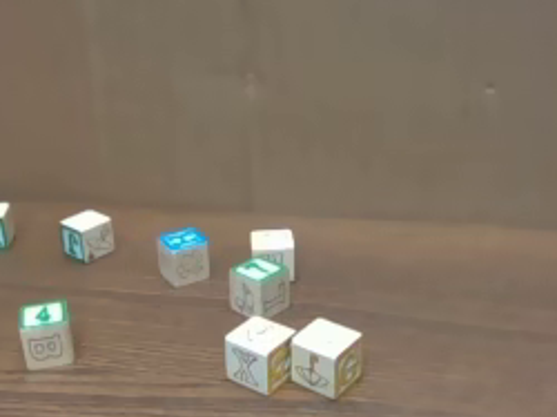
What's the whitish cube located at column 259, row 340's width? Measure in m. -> 0.037 m or so.
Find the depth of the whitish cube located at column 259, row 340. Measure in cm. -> I'd say 40.7 cm.
